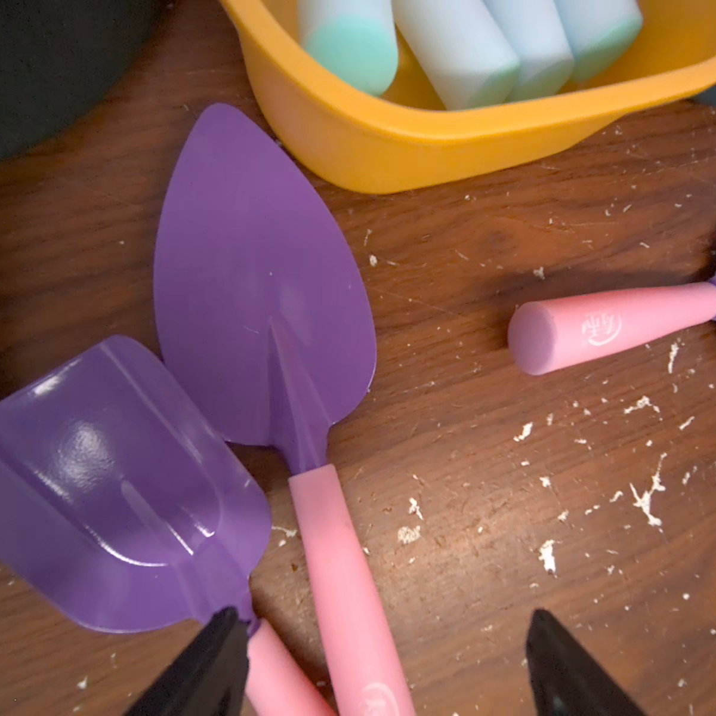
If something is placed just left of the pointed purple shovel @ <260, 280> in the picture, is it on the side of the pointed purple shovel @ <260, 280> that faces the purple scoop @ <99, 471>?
Yes
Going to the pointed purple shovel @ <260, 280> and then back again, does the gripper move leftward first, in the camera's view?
Yes
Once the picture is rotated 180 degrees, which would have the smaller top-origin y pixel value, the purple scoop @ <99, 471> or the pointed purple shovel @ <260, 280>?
The purple scoop
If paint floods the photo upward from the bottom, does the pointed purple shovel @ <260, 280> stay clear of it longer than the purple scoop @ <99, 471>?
Yes
